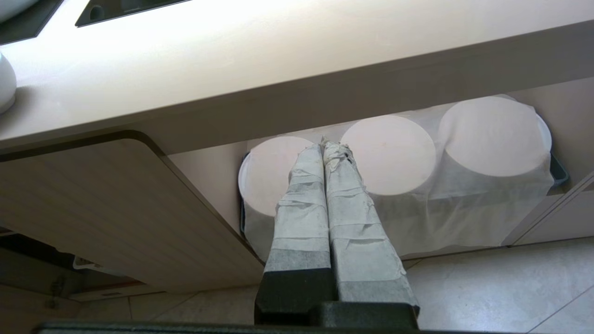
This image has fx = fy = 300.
### What's the range from the camera to the cabinet door @ 116,208 in millimetres?
563 millimeters.

### What's the range from the camera to point 358,141 in millimetres?
807 millimeters.

### What's the range from the camera to point 206,212 in millimetres?
607 millimeters.

### What's the range from the camera to point 93,225 in millimetres?
612 millimeters.

### What's the range from the camera to point 74,93 in millimetres?
421 millimeters.

### What's the range from the camera to point 536,98 in millimetres?
769 millimeters.

